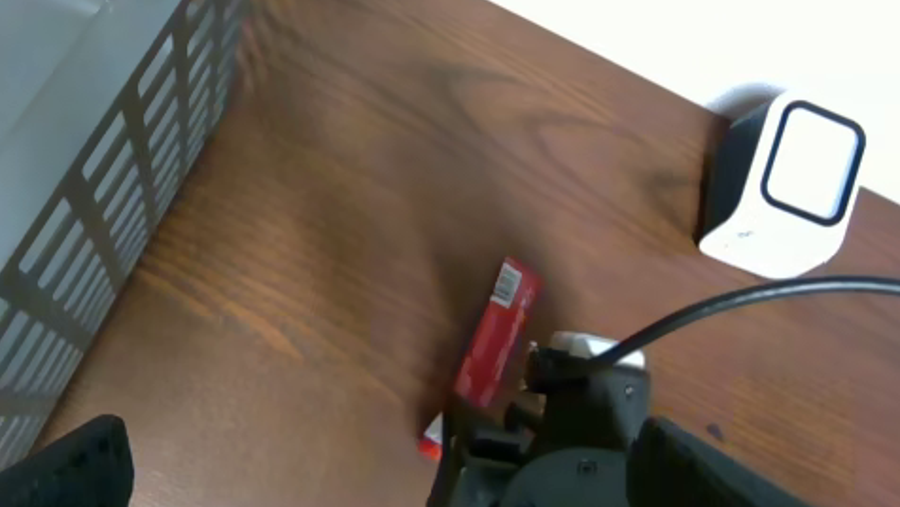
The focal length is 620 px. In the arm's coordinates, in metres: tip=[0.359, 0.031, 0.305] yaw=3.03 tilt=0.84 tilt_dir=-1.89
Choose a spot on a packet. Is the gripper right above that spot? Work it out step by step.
Packet: pixel (494, 337)
Going straight down, the gripper lands at: (256, 462)
Offset right in the picture ≈ 0.158 m
Offset up in the picture ≈ 0.083 m
Picture right, in the arm's axes = (cos(yaw), sin(yaw)) = (cos(3.03), sin(3.03)) = (-0.994, 0.111)
Picture up, in the arm's axes = (-sin(yaw), cos(yaw)) = (-0.111, -0.994)
Move = offset right * picture right + offset up * picture up = 0.158 * (-0.994, 0.111) + 0.083 * (-0.111, -0.994) = (-0.166, -0.065) m
New position = tip + move = (0.359, 0.031) + (-0.166, -0.065) = (0.193, -0.034) m
Length of the move = sqrt((-0.166)^2 + (-0.065)^2) = 0.178 m
Lined up (within 0.02 m)? 0.178 >= 0.02, so no
